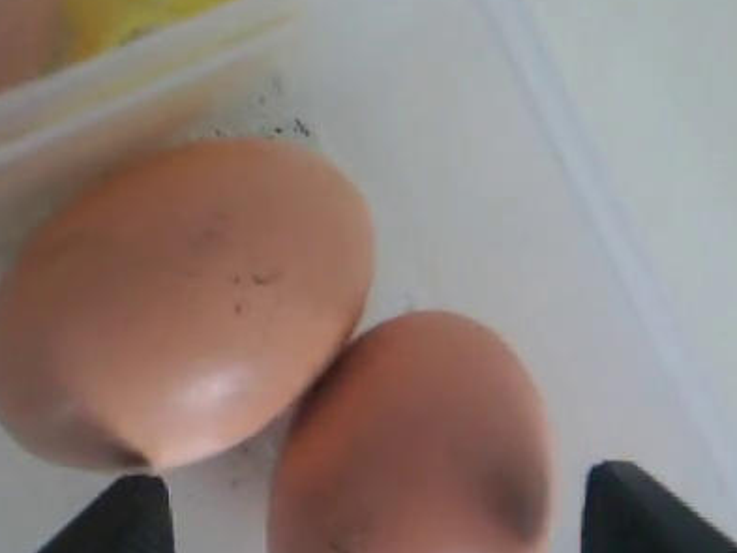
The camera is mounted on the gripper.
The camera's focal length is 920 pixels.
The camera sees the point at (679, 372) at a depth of 0.200 m.
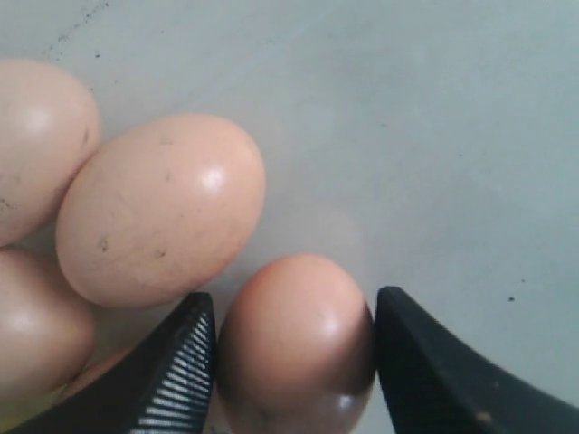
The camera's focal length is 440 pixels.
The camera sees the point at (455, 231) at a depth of 0.134 m.
